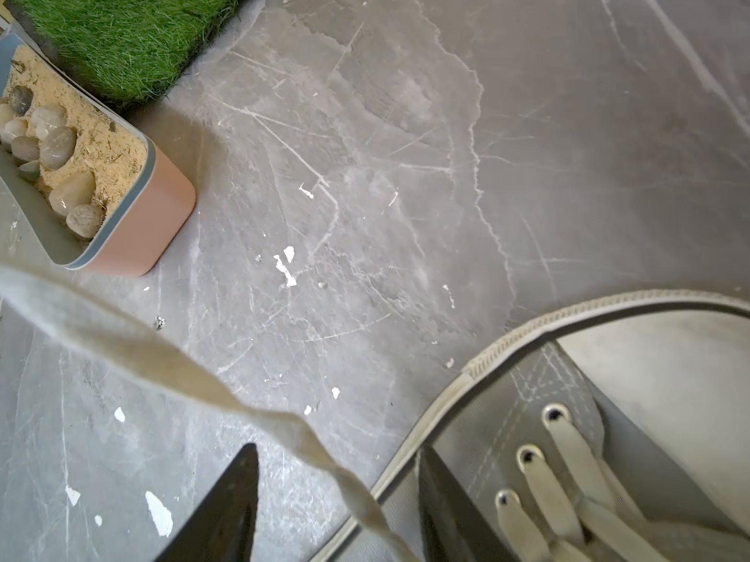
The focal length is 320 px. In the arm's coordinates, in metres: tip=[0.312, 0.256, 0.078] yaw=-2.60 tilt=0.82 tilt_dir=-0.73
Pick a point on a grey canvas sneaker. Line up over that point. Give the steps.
Grey canvas sneaker: pixel (602, 432)
Spot straight below the gripper: (376, 431)
Gap right in the image ≈ 0.079 m
Gap up in the image ≈ 0.007 m
Image right, in the arm's axes = (cos(yaw), sin(yaw)) = (cos(-2.60), sin(-2.60)) = (-0.857, -0.516)
Image up, in the arm's axes = (-sin(yaw), cos(yaw)) = (0.516, -0.857)
Move = gap right · image right + gap up · image up = 0.079 · (-0.857, -0.516) + 0.007 · (0.516, -0.857) = (-0.064, -0.047) m
New position = tip + move = (0.312, 0.256) + (-0.064, -0.047) = (0.248, 0.209) m
Length of the move = √((-0.064)² + (-0.047)²) = 0.079 m
Lined up to begin with (within 0.02 m)? 0.079 ≥ 0.02, so no
